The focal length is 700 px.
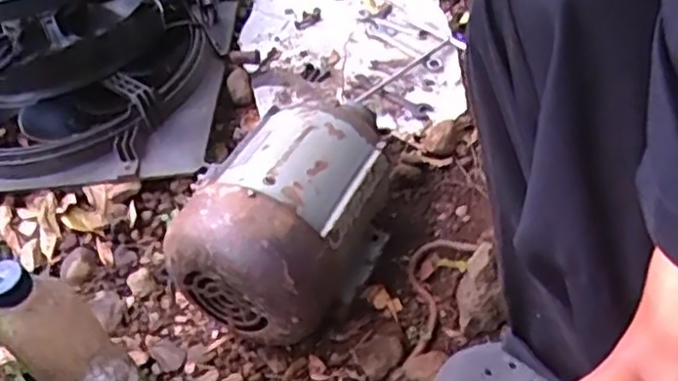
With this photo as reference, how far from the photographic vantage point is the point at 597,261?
34.6cm

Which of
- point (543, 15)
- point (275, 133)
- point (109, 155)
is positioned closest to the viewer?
point (543, 15)

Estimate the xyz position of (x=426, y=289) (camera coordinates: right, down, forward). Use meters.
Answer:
(0.092, 0.105, 0.736)

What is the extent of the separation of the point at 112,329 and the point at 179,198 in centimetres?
18.8

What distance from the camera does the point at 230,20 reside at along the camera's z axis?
1.07m

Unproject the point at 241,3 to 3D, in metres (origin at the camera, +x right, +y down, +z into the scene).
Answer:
(-0.156, -0.300, 1.116)

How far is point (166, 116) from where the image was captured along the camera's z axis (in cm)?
89.9

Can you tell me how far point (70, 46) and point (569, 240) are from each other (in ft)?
2.33

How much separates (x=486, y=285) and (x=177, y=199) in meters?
0.40

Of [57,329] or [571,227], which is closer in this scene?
[571,227]

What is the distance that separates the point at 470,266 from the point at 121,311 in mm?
376

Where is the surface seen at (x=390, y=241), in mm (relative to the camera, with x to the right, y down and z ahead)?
(58, 58, 791)

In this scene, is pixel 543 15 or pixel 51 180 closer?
pixel 543 15

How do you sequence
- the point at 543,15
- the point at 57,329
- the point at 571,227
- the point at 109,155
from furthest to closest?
1. the point at 109,155
2. the point at 57,329
3. the point at 571,227
4. the point at 543,15

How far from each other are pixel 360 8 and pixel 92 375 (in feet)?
2.33

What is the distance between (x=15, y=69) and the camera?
0.87 metres

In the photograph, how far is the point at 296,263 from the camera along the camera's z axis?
620 mm

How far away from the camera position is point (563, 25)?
11.79 inches

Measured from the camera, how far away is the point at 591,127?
318mm

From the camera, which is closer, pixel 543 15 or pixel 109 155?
pixel 543 15

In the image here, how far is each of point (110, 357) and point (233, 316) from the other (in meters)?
0.12

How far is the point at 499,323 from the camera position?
2.278ft

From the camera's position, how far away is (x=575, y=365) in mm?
511
